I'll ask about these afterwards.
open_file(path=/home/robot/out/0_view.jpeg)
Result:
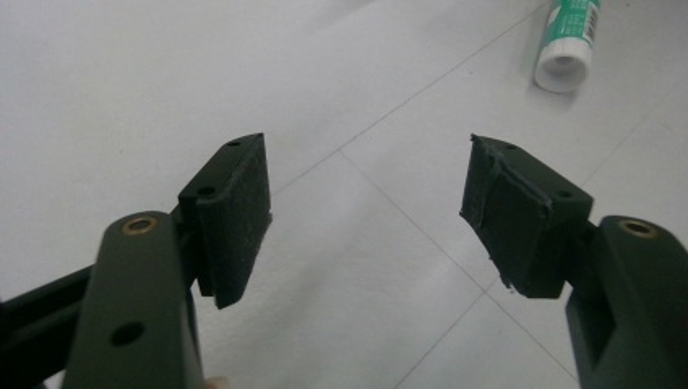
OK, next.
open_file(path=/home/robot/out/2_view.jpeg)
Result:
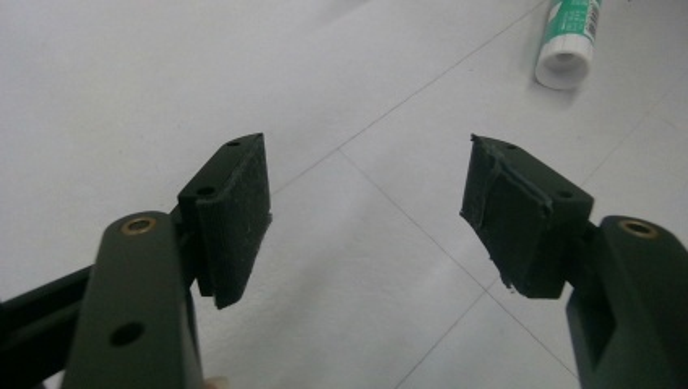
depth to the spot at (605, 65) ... 205 millimetres.
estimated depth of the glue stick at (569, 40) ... 179 millimetres.
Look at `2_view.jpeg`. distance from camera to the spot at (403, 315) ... 139 millimetres.
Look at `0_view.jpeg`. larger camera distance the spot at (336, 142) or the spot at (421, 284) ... The spot at (336, 142).
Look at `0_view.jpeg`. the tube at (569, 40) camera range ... 181 millimetres.
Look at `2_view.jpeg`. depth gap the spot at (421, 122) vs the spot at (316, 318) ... 46 millimetres.
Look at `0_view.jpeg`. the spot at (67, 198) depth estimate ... 159 millimetres.
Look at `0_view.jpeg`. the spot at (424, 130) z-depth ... 184 millimetres.
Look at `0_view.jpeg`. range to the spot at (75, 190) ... 161 millimetres.
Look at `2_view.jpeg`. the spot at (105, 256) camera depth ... 69 millimetres.
